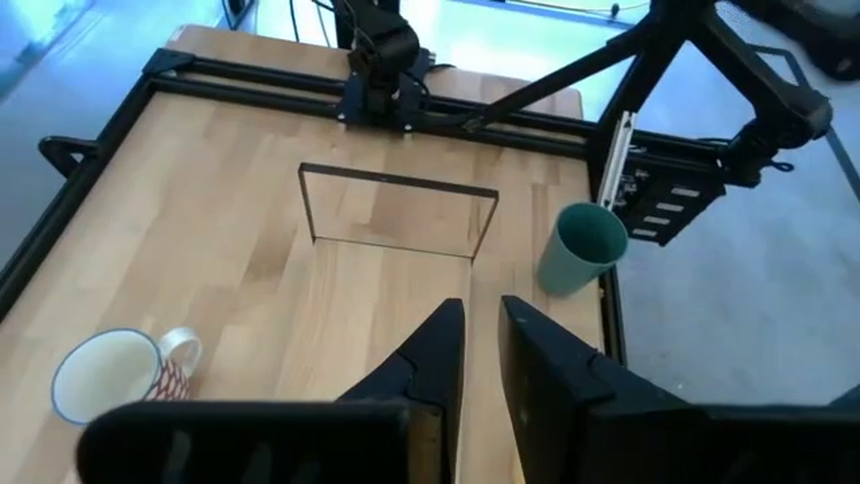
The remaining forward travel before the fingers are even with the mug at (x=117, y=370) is 9 inches.
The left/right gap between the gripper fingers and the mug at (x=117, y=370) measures 12 inches to the left.
